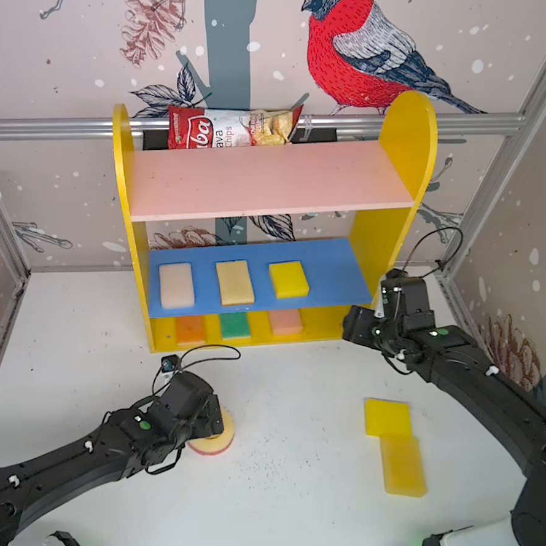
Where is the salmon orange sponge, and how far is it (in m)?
(284, 322), 1.067 m
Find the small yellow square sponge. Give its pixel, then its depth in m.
(289, 279), 0.985 m
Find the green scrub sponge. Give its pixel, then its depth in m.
(233, 325), 1.078 m
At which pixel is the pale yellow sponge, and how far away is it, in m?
(236, 287), 0.980 m
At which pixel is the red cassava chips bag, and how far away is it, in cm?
(188, 127), 87.9 cm
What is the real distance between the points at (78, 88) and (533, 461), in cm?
96.1
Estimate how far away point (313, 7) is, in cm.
81.5
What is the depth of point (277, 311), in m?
1.10
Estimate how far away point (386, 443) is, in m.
0.91
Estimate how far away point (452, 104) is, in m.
0.94
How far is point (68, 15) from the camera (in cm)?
81.4
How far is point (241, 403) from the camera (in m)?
0.97
